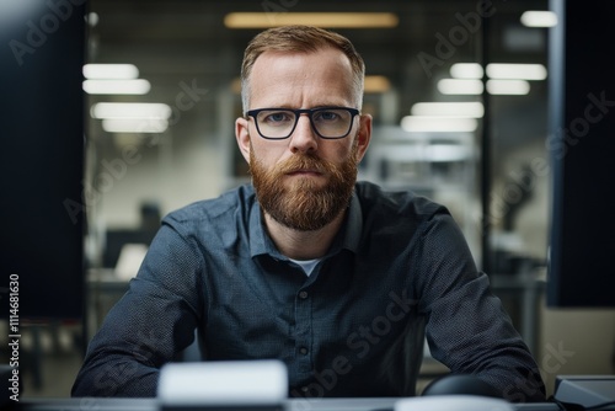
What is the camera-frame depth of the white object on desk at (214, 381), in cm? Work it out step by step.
Edge pixels: (158, 384), (288, 384)
Physical span across the line of sight ~ 11.4 cm
Span in the image = 288 - 158 = 130 px
Focal length ~ 640 px
Depth = focal length * physical span / span in the image = 640 * 11.4 / 130 = 56.1 cm
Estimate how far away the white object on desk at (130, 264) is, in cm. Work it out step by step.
Edge pixels: (137, 243), (121, 281)
Physical span across the line of sight ~ 30.2 cm
Span in the image = sqrt((137 - 121)**2 + (281 - 243)**2) = 41 px
Depth = focal length * physical span / span in the image = 640 * 30.2 / 41 = 471.4 cm
